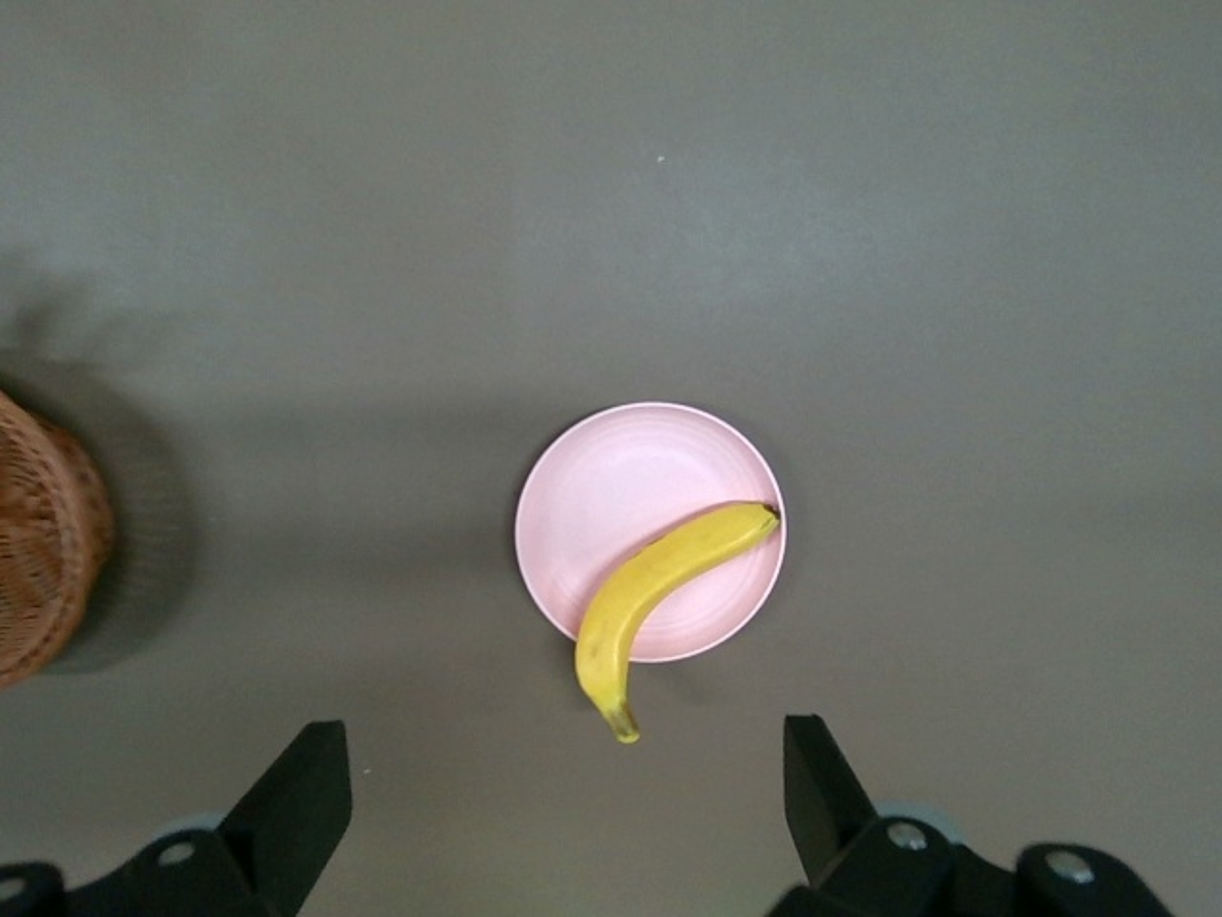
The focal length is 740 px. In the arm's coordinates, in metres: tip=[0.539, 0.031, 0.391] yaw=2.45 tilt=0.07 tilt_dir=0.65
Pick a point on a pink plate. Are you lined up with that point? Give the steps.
Pink plate: pixel (634, 469)
Going straight down, the gripper lands at: (603, 449)
Error right in the picture ≈ 0.022 m
Error up in the picture ≈ -0.016 m
Picture right, in the arm's axes = (cos(yaw), sin(yaw)) = (cos(2.45), sin(2.45)) = (-0.770, 0.638)
Picture up, in the arm's axes = (-sin(yaw), cos(yaw)) = (-0.638, -0.770)
Move = error right × picture right + error up × picture up = 0.022 × (-0.770, 0.638) + (-0.016) × (-0.638, -0.770) = (-0.007, 0.026) m
Target = tip + move = (0.539, 0.031) + (-0.007, 0.026) = (0.532, 0.057) m
Distance to move = √((-0.007)² + 0.026²) = 0.027 m
Lined up (within 0.02 m)? 0.027 ≥ 0.02, so no
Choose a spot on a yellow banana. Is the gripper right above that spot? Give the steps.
Yellow banana: pixel (728, 530)
Going straight down, the gripper lands at: (603, 449)
Error right in the picture ≈ 0.088 m
Error up in the picture ≈ -0.058 m
Picture right, in the arm's axes = (cos(yaw), sin(yaw)) = (cos(2.45), sin(2.45)) = (-0.770, 0.638)
Picture up, in the arm's axes = (-sin(yaw), cos(yaw)) = (-0.638, -0.770)
Move = error right × picture right + error up × picture up = 0.088 × (-0.770, 0.638) + (-0.058) × (-0.638, -0.770) = (-0.031, 0.101) m
Target = tip + move = (0.539, 0.031) + (-0.031, 0.101) = (0.508, 0.132) m
Distance to move = √((-0.031)² + 0.101²) = 0.106 m
Lined up (within 0.02 m)? 0.106 ≥ 0.02, so no
